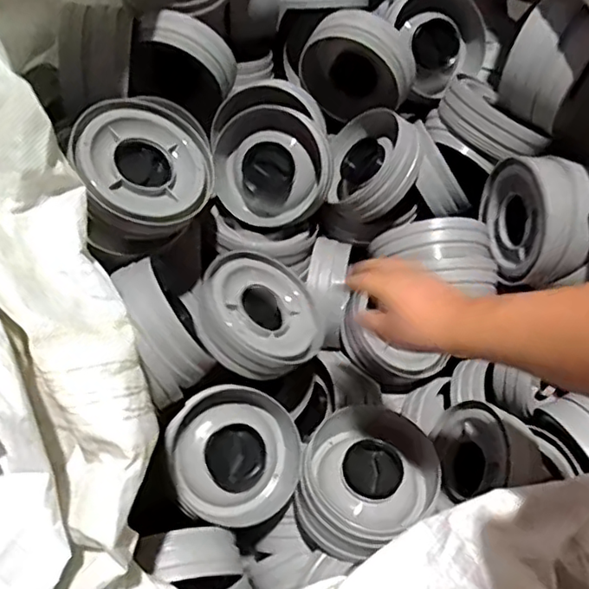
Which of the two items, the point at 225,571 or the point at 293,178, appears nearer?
the point at 225,571

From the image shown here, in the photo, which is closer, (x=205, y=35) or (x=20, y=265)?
(x=20, y=265)

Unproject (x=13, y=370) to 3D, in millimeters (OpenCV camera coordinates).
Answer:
(-197, 53, 421)

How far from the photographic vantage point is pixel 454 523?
0.578 meters

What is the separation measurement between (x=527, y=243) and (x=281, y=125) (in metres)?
0.349

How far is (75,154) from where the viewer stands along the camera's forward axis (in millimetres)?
626

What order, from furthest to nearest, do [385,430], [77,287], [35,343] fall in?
[385,430]
[77,287]
[35,343]

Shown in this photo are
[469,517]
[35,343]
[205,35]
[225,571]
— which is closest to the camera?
[35,343]

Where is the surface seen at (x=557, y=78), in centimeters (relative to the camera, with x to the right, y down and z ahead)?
(32.8, -27.0, 75.0)

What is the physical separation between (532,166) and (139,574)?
61.3 cm

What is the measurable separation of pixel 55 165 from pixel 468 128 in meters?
0.538

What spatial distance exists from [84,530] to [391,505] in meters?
0.357

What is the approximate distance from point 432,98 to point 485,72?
0.391 ft

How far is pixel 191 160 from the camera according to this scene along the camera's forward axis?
2.318 ft

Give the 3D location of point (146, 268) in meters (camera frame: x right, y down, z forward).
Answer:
(-0.162, -0.029, 0.659)

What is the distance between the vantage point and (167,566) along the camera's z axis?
0.614m

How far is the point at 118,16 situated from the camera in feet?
2.699

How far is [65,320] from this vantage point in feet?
1.444

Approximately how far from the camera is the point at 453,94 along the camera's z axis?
0.812m

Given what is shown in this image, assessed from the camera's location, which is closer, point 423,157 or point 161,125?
point 161,125

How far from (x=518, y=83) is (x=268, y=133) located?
34.1 cm

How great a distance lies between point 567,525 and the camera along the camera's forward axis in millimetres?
602

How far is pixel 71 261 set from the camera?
473 millimetres
